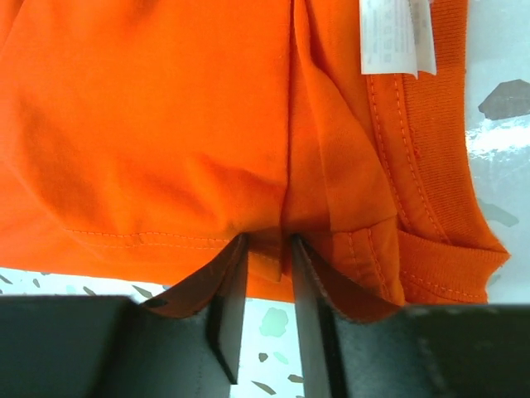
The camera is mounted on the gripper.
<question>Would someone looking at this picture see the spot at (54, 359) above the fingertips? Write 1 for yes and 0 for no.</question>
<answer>0.</answer>
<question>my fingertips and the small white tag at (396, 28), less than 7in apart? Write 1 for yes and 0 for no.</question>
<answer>1</answer>
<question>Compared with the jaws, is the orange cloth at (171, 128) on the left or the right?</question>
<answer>Left.</answer>
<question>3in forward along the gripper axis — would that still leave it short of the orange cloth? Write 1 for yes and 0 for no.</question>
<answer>0</answer>
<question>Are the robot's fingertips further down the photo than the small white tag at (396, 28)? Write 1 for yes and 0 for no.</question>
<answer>1.</answer>
